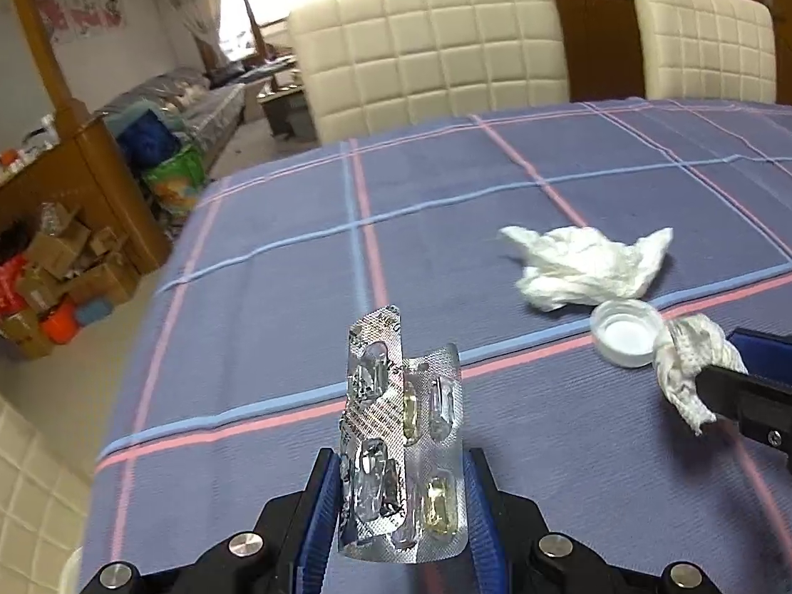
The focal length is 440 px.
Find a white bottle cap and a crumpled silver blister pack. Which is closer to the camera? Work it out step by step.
White bottle cap: at (624, 333), depth: about 20.4 cm
Crumpled silver blister pack: at (403, 457), depth: about 10.9 cm
Compare the depths: 10.9 < 20.4
Closer: crumpled silver blister pack
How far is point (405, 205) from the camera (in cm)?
33.6
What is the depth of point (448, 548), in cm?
10.7
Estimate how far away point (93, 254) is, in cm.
172.5
